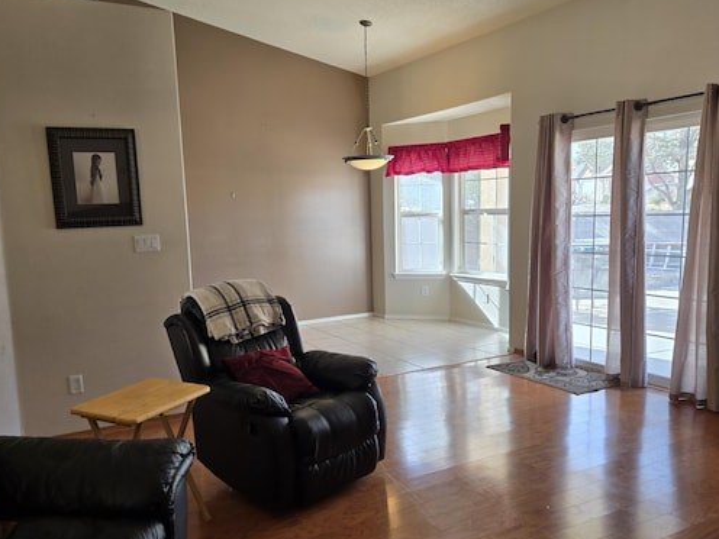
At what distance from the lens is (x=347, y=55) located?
251 inches

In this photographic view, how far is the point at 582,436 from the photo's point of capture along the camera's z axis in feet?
10.9

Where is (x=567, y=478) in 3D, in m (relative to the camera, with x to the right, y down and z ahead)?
(1.02, 1.03, 2.81)

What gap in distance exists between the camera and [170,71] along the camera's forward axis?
3802 millimetres

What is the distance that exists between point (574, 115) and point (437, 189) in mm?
2525

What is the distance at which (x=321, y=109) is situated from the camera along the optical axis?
266 inches

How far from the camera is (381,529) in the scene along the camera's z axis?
2.37 meters

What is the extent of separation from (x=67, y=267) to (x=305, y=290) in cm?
350

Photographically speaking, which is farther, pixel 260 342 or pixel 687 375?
pixel 687 375

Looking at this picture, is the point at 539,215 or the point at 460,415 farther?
the point at 539,215

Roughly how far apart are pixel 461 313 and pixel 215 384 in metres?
4.61

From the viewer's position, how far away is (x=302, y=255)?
673cm

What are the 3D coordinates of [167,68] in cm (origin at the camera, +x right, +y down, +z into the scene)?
(-128, -133, 378)

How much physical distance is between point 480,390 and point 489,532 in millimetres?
1936

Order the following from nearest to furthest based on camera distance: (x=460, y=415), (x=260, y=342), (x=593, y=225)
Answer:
(x=260, y=342) → (x=460, y=415) → (x=593, y=225)

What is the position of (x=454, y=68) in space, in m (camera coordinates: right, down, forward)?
(0.92, -1.96, 5.71)

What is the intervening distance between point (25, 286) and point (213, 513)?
1904mm

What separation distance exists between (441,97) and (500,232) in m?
1.60

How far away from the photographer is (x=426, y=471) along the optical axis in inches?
115

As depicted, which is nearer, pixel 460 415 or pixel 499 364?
pixel 460 415

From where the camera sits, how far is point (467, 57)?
5532mm

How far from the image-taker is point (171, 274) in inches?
152

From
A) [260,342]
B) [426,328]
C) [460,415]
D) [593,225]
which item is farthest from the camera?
[426,328]
